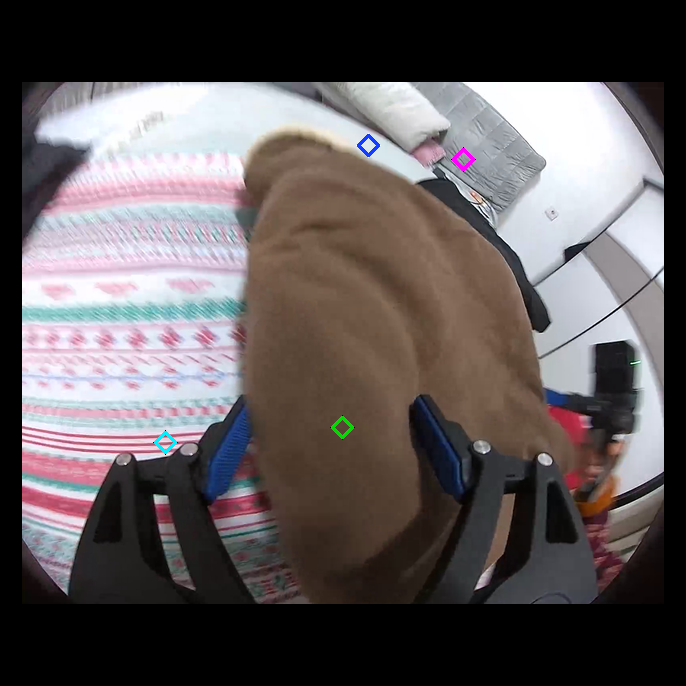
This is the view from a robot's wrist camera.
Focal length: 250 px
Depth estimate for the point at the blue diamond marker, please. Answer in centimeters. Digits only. 76.3
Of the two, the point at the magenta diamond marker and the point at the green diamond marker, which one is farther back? point at the magenta diamond marker
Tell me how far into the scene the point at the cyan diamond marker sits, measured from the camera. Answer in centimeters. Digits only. 11.8
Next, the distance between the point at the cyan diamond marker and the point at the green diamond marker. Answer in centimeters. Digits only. 11.7
